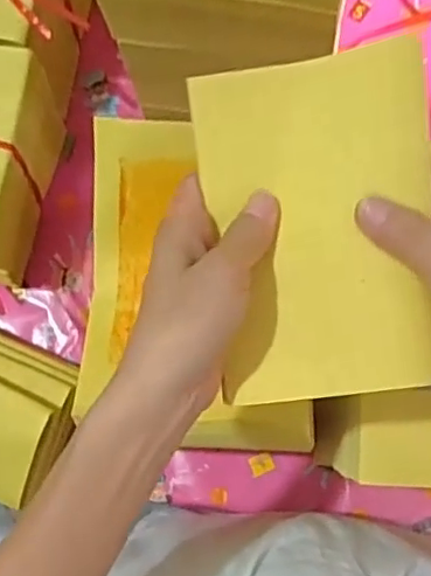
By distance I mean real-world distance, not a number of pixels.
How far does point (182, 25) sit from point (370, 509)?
420 millimetres

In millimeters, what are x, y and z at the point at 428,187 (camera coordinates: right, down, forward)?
(100, -44, 340)

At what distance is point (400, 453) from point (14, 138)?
373 millimetres

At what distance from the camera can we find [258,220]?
0.34 m

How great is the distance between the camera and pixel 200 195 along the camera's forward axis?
352 millimetres

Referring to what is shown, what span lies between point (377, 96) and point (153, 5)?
226 millimetres

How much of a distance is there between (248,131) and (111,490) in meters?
0.19

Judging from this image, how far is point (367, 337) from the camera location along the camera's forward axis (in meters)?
0.35

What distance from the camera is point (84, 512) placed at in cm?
29.5

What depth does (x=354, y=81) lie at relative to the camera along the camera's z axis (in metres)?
0.35

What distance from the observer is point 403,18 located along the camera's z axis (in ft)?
2.30

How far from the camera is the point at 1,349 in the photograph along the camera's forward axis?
55.2 cm

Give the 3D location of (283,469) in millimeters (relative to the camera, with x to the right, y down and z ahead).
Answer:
(62, 167, 597)

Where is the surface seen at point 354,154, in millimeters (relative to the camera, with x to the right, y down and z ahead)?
(67, -61, 350)

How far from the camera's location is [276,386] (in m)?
0.34

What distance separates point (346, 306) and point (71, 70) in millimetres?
423

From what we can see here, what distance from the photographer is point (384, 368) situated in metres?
0.34

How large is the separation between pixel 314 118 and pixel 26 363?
322 mm
